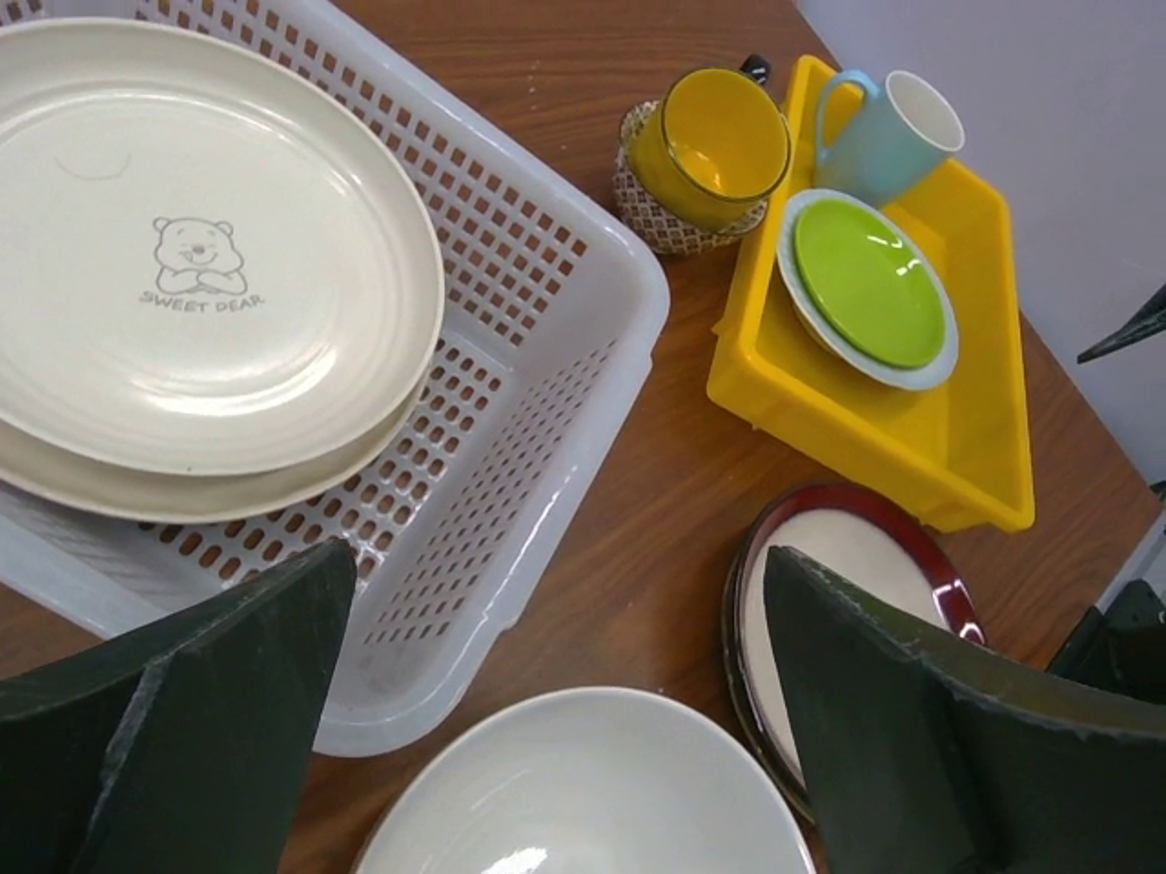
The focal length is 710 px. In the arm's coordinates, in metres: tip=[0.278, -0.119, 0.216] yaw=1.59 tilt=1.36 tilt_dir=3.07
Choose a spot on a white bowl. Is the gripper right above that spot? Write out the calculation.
White bowl: at (580, 782)
Spot straight below the gripper: (442, 655)
Offset right in the image ≈ 0.072 m
Offset up in the image ≈ -0.034 m
Image right, in the arm's axes = (cos(yaw), sin(yaw)) = (cos(1.59), sin(1.59)) = (-0.019, 1.000)
Image up, in the arm's axes = (-sin(yaw), cos(yaw)) = (-1.000, -0.019)
Move = offset right × image right + offset up × image up = 0.072 × (-0.019, 1.000) + (-0.034) × (-1.000, -0.019) = (0.033, 0.073) m
Goal = tip + move = (0.278, -0.119) + (0.033, 0.073) = (0.311, -0.046) m
Length of the move = √(0.033² + 0.073²) = 0.080 m
Lined up (within 0.02 m)? 0.080 ≥ 0.02, so no
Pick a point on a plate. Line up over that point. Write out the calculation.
Plate: at (225, 299)
Spot straight below the gripper: (442, 655)
Offset right in the image ≈ -0.097 m
Offset up in the image ≈ 0.143 m
Image right, in the arm's axes = (cos(yaw), sin(yaw)) = (cos(1.59), sin(1.59)) = (-0.019, 1.000)
Image up, in the arm's axes = (-sin(yaw), cos(yaw)) = (-1.000, -0.019)
Move = offset right × image right + offset up × image up = -0.097 × (-0.019, 1.000) + 0.143 × (-1.000, -0.019) = (-0.141, -0.100) m
Goal = tip + move = (0.278, -0.119) + (-0.141, -0.100) = (0.137, -0.219) m
Length of the move = √((-0.141)² + (-0.100)²) = 0.173 m
Already lined up (within 0.02 m)? 0.173 ≥ 0.02, so no
